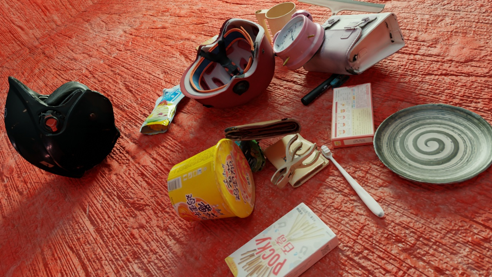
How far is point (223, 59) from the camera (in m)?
0.785
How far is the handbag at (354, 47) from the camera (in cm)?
78.5
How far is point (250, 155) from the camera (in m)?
0.684
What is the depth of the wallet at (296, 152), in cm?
66.8
